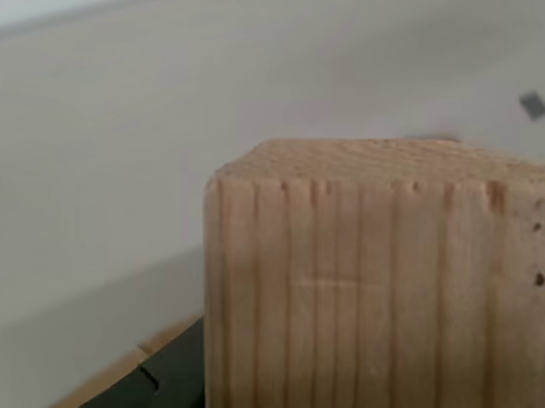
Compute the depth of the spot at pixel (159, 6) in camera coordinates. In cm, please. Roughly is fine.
51 centimeters.

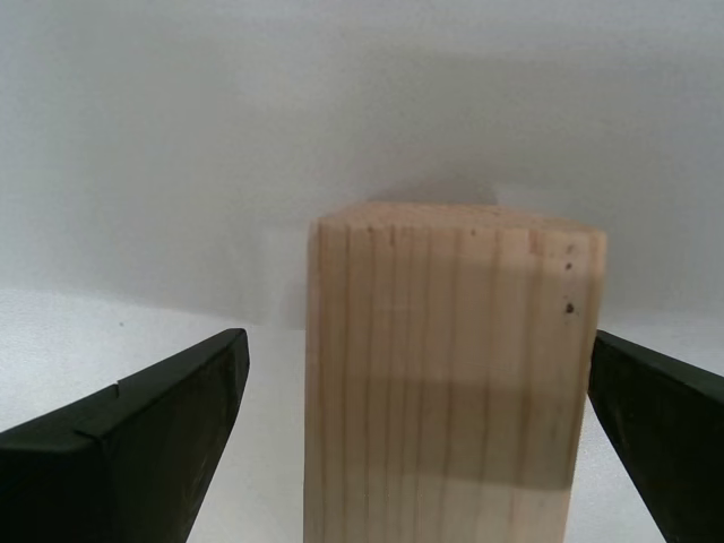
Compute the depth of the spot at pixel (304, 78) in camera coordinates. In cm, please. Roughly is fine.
11 centimeters.

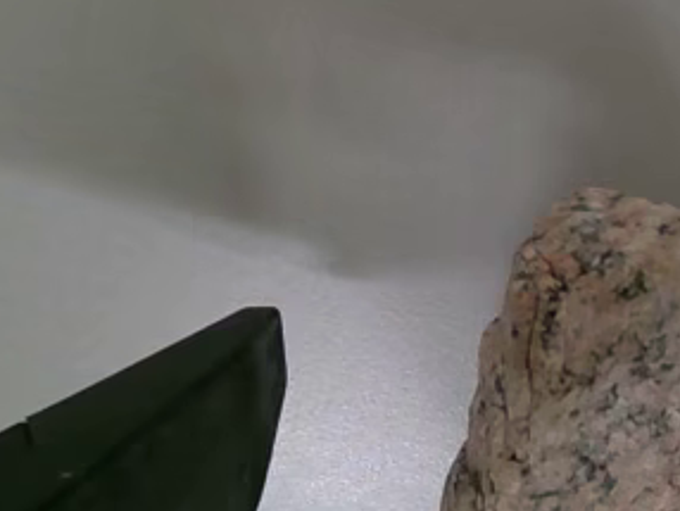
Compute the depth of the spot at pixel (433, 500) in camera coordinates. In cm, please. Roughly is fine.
13 centimeters.

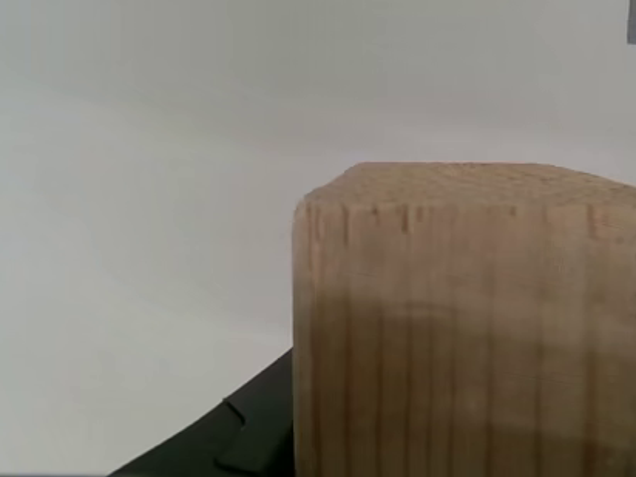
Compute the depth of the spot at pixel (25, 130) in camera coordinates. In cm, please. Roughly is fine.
29 centimeters.

